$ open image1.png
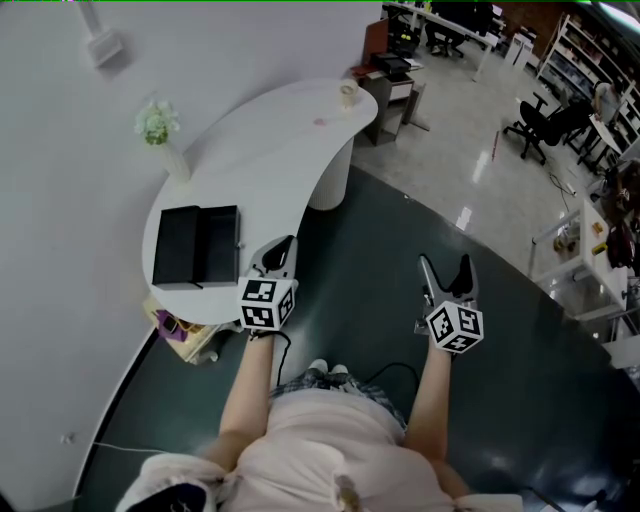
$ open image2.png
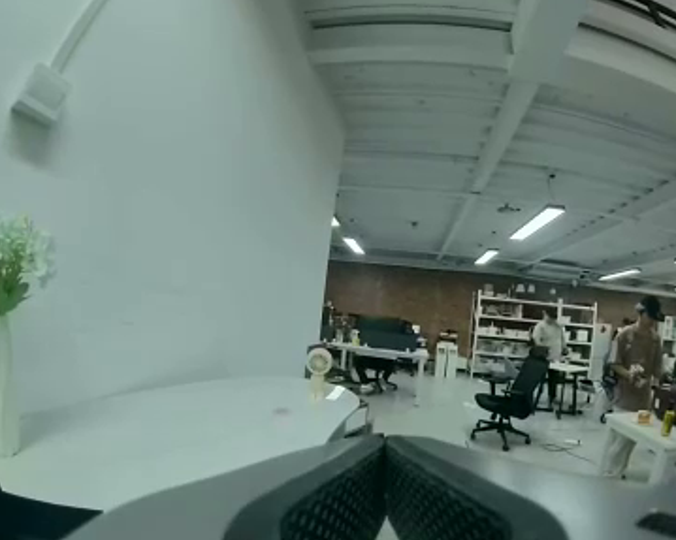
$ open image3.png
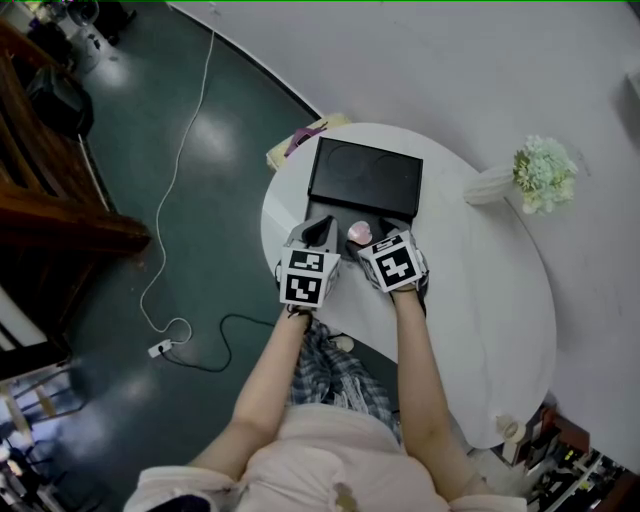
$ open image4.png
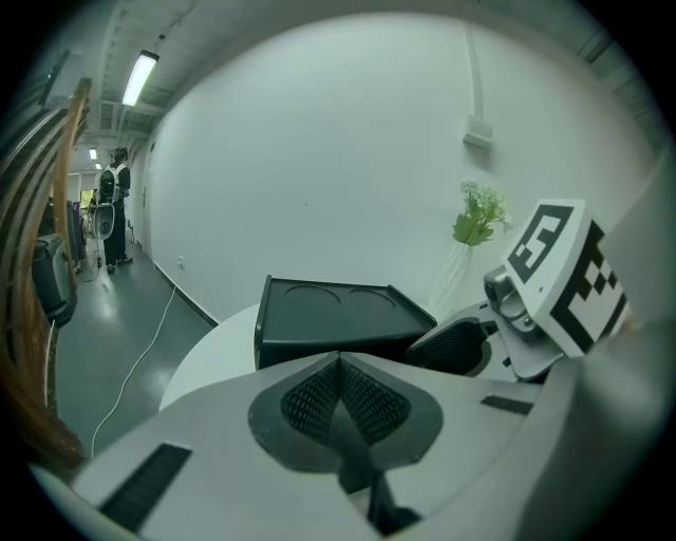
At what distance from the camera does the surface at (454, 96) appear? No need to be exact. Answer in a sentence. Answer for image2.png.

The surface at (454, 96) sits 6 ft from the camera.

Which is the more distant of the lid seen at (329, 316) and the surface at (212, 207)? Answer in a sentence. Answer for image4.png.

Seen from the camera, of the lid seen at (329, 316) and the surface at (212, 207) the further one is the surface at (212, 207).

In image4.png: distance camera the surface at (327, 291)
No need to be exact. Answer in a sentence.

The distance from the camera to the surface at (327, 291) comes out to 1 ft.

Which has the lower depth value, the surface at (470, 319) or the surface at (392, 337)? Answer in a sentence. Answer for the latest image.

Of the surface at (470, 319) and the surface at (392, 337), the camera is closer to the surface at (470, 319).

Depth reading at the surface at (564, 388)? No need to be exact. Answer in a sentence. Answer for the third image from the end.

The surface at (564, 388) appears at a camera distance of 12 ft.

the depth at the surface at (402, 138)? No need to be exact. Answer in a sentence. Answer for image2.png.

In camera coordinates, the surface at (402, 138) has a depth of 9 ft.

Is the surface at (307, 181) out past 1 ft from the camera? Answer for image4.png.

Yes

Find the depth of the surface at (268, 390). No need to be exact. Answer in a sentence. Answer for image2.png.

The distance between the lens and the surface at (268, 390) is 3 ft.

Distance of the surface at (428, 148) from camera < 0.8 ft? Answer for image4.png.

No

